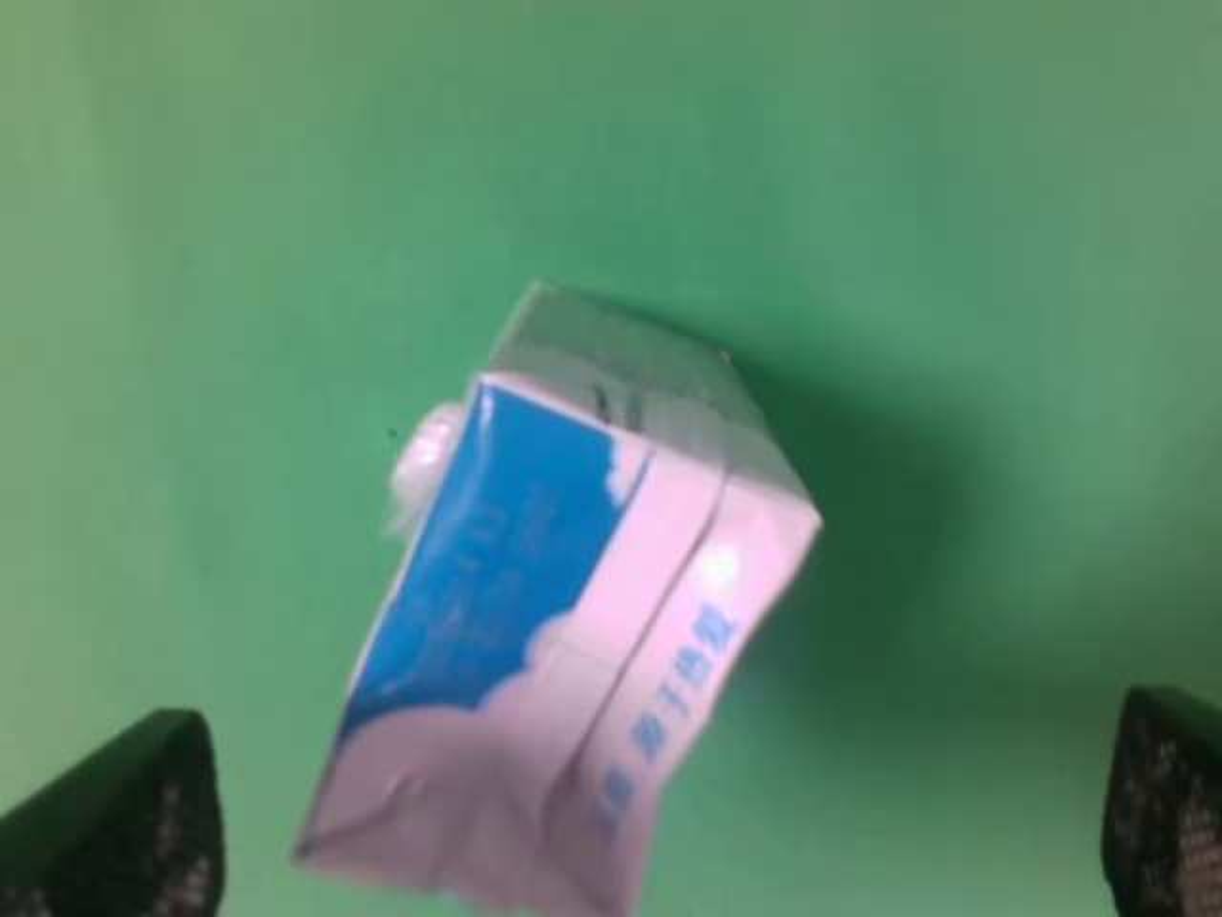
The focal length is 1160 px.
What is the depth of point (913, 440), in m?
0.24
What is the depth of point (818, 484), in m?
0.24
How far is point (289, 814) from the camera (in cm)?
25.3
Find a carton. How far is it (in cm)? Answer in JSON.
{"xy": [575, 688], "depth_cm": 13.7}
